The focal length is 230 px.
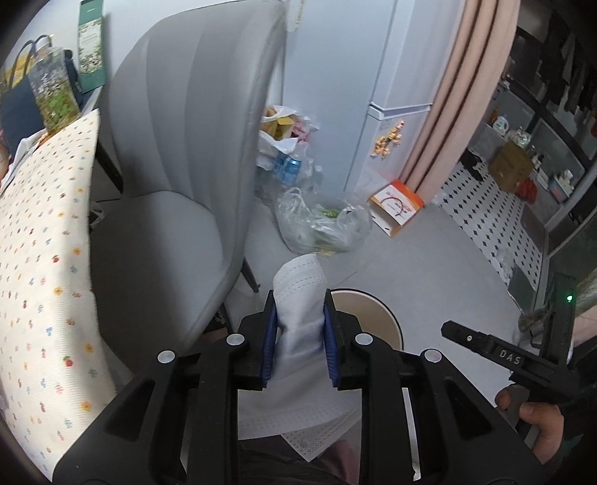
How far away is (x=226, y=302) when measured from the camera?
830 millimetres

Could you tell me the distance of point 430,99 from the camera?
73.9 centimetres

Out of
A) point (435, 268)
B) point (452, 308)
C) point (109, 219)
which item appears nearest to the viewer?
point (109, 219)

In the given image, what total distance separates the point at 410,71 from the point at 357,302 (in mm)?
713

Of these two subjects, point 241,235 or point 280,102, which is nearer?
point 241,235

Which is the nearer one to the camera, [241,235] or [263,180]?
[241,235]

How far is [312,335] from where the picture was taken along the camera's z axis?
0.096 m

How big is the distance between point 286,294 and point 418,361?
6.3 centimetres

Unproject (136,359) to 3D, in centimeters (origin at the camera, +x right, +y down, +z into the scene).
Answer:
(-31.1, 23.1, 31.2)

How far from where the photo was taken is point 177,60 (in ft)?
1.016

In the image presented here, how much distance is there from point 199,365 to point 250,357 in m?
0.019

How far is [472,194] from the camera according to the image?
1.387 metres

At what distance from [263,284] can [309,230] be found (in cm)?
27.6

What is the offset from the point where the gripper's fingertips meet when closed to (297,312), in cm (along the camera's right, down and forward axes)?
(0.0, -0.3, -3.4)

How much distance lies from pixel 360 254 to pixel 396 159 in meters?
0.478

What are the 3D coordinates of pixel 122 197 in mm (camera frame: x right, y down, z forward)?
(-507, -119, 510)

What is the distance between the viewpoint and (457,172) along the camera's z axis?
1.527 m

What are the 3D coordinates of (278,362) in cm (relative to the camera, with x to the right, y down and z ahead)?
(-0.9, 5.3, 8.9)

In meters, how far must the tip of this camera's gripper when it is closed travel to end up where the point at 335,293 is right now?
0.345

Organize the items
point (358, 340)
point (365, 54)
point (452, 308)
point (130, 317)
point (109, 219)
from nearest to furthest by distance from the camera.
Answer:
1. point (358, 340)
2. point (130, 317)
3. point (109, 219)
4. point (365, 54)
5. point (452, 308)

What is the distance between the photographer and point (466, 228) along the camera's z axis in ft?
3.842

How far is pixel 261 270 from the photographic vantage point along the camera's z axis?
3.007ft

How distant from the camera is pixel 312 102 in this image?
82.1cm

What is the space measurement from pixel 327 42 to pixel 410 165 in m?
0.758

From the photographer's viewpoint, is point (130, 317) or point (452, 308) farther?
point (452, 308)

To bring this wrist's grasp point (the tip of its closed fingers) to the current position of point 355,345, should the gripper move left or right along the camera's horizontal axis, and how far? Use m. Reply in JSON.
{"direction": "right", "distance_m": 0.021}

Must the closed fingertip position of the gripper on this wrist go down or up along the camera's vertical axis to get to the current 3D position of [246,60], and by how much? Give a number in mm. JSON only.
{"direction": "up", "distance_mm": 254}
